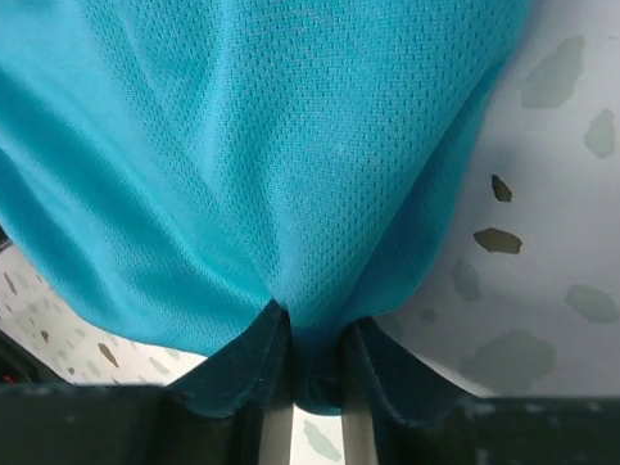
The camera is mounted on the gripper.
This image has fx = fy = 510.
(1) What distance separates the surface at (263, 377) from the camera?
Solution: about 84 mm
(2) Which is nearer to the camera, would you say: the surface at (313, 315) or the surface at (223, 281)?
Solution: the surface at (313, 315)
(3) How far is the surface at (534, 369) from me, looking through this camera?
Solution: about 119 mm
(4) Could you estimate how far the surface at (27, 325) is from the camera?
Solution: about 410 mm
